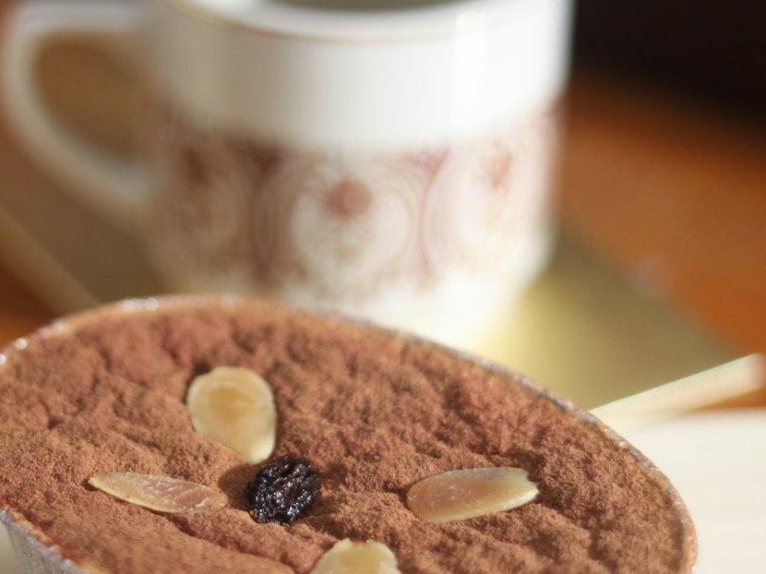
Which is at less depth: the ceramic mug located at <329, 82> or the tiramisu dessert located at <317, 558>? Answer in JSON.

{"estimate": "tiramisu dessert"}

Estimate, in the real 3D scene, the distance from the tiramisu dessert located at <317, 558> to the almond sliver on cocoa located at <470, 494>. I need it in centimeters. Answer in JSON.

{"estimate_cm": 2.6}

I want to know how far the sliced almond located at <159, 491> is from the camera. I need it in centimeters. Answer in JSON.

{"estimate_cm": 35.8}

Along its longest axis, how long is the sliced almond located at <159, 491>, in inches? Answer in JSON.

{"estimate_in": 0.8}

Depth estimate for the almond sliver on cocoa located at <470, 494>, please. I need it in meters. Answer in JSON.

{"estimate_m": 0.358}

